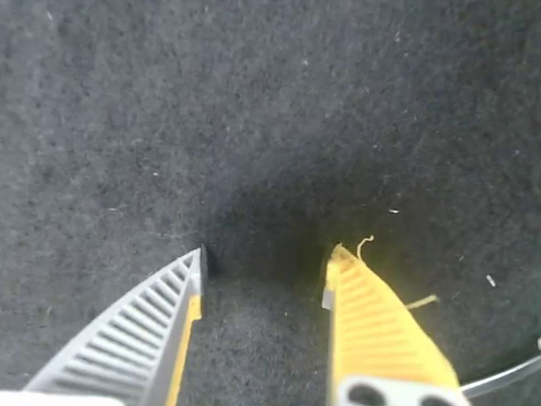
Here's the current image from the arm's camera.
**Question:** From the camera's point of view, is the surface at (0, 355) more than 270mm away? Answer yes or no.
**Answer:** no

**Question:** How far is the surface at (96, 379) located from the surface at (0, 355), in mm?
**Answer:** 74

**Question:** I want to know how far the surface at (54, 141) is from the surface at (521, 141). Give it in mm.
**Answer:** 120

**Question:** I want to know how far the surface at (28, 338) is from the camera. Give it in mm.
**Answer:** 126

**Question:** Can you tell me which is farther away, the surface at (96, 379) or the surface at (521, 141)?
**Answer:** surface at (521, 141)

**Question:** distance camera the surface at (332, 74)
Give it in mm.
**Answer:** 105

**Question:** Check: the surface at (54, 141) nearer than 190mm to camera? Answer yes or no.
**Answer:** yes

